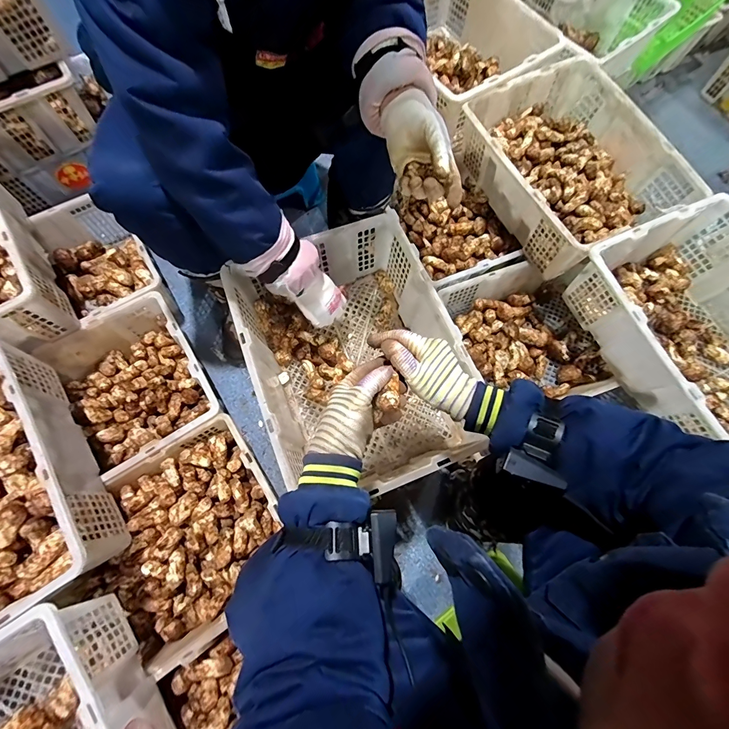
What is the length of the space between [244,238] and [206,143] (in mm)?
119

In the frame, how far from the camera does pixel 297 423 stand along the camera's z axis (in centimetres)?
71.7

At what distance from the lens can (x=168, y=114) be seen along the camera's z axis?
1.312 feet

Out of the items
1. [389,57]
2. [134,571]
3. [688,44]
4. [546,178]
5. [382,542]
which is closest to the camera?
[382,542]

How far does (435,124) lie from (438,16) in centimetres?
105.5

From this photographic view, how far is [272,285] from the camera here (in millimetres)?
590

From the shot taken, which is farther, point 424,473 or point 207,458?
point 207,458

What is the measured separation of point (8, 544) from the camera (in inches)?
20.71

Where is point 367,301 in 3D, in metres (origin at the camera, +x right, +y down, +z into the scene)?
(0.007, -0.147, 0.822)

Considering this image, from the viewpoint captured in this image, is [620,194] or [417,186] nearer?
[417,186]

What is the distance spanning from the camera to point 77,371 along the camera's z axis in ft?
2.899

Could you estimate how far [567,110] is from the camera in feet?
3.096

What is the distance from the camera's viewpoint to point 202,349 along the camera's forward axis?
972 mm

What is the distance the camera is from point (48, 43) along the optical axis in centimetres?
84.0

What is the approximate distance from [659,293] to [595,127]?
1.529ft

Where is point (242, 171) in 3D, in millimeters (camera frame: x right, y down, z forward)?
(-161, -255, 466)

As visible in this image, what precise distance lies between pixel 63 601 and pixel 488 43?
177.8 cm

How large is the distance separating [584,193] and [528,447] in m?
0.709

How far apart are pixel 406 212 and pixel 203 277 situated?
1.839 feet

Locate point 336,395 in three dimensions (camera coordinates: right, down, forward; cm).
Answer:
(-3.3, 3.7, 42.3)

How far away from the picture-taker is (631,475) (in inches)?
13.72

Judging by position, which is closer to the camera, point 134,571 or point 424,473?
point 424,473

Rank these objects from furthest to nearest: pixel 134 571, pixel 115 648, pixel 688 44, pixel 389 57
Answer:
pixel 688 44, pixel 134 571, pixel 115 648, pixel 389 57
